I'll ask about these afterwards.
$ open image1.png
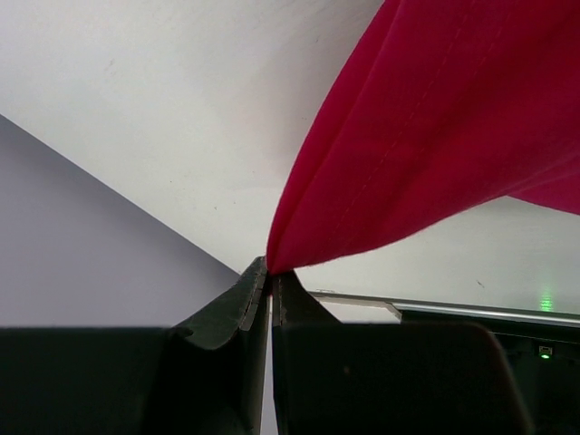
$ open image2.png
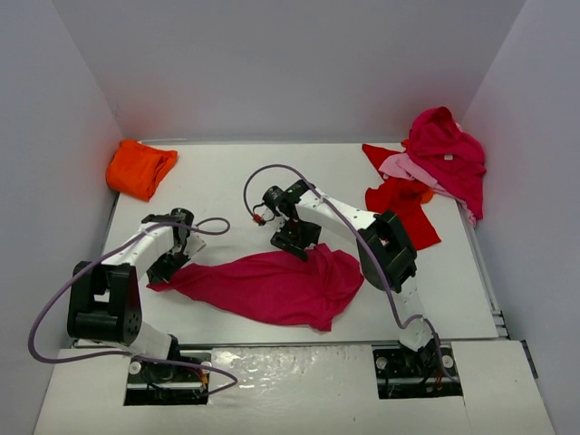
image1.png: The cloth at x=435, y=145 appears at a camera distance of 109 millimeters.
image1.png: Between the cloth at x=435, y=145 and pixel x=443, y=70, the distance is 23 millimeters.
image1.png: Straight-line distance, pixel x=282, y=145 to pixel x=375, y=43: 67 millimeters.
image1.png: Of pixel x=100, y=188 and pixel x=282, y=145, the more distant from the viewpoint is pixel x=100, y=188.
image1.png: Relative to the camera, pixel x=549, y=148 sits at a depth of 101 millimeters.
